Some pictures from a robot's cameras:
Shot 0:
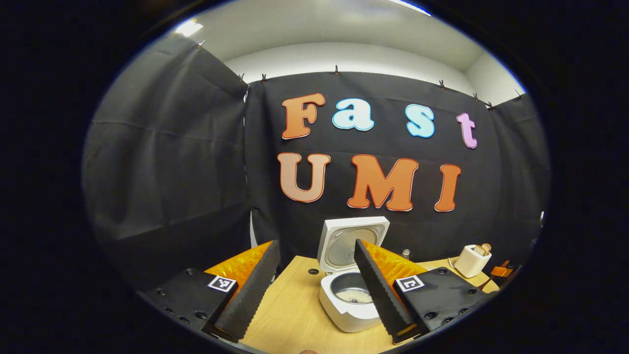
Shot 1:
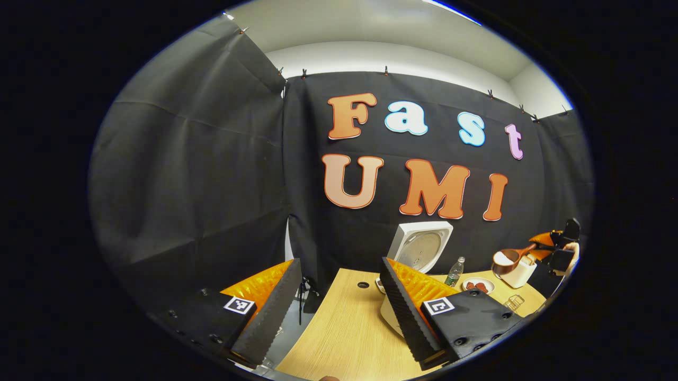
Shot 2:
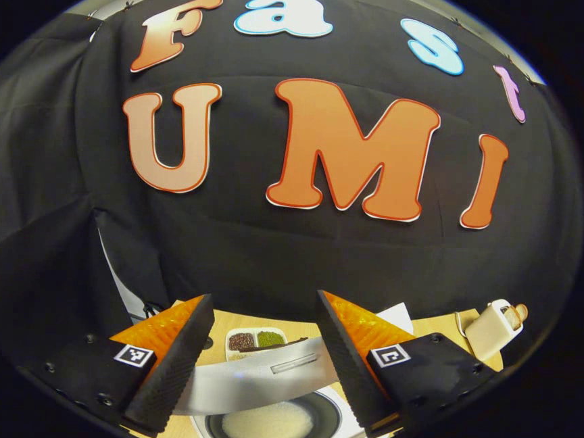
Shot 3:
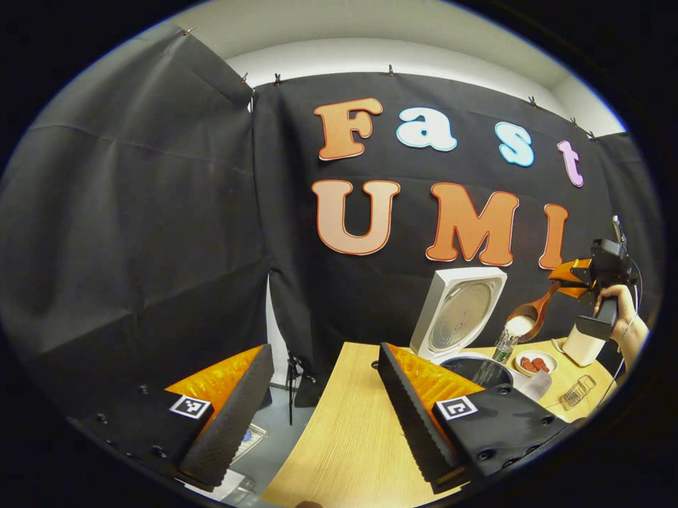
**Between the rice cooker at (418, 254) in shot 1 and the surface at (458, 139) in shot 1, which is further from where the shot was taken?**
the surface at (458, 139) in shot 1

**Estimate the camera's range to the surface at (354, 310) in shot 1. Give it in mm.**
497 millimeters

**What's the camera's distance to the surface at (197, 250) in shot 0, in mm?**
505 millimeters

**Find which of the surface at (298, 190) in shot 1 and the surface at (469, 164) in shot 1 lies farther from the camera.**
the surface at (298, 190) in shot 1

